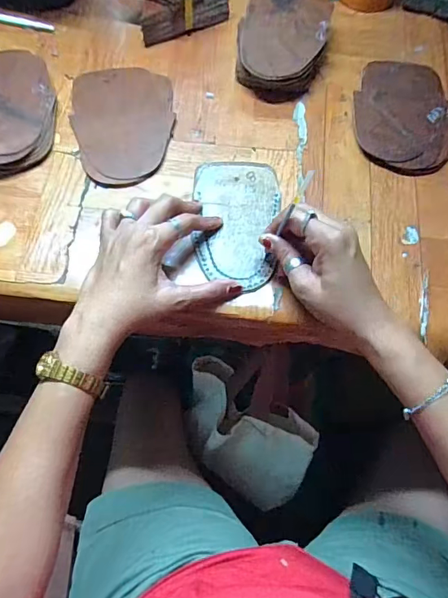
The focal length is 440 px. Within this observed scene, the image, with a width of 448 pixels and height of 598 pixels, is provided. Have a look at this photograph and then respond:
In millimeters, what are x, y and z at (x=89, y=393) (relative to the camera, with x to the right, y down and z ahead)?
(-107, 74, 351)

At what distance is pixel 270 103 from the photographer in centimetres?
52.6

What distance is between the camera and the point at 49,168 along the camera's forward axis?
46.2 cm

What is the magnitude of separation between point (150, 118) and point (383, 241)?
0.285m

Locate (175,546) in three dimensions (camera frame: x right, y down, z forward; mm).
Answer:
(-52, 269, 481)

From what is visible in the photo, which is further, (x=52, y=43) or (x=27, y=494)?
(x=52, y=43)

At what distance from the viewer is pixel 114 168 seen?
46.1 cm

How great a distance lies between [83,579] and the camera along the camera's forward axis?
47.5 centimetres

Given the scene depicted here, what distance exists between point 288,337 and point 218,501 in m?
0.258

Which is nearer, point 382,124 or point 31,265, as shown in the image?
point 31,265

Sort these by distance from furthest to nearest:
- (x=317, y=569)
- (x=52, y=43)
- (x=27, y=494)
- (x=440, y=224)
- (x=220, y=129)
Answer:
1. (x=52, y=43)
2. (x=220, y=129)
3. (x=440, y=224)
4. (x=317, y=569)
5. (x=27, y=494)

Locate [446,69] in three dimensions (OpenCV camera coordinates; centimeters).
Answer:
(28.3, -29.2, 56.5)

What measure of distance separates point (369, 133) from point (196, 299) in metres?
0.285

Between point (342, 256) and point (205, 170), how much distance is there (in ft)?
0.632

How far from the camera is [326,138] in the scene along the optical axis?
50.0 centimetres

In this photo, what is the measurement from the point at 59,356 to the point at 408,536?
1.433 feet

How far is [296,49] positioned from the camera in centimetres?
51.3

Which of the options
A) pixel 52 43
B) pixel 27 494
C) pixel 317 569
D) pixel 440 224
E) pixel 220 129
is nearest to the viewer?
pixel 27 494

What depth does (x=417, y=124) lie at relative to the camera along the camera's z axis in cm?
50.0

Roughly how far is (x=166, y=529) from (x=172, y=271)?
287mm

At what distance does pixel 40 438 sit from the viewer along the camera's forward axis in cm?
33.1

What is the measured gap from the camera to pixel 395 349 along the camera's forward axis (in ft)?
1.146
